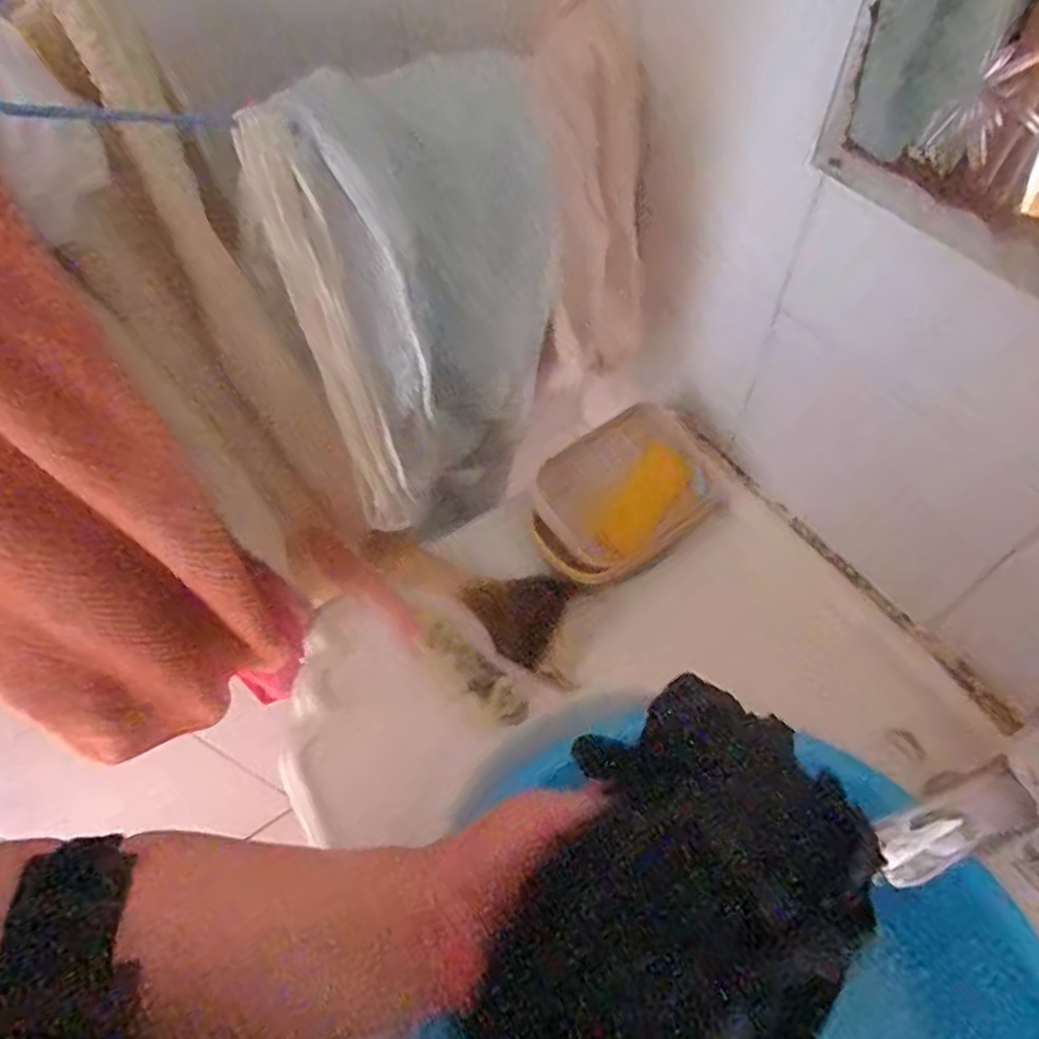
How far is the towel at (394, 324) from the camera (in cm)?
43.3
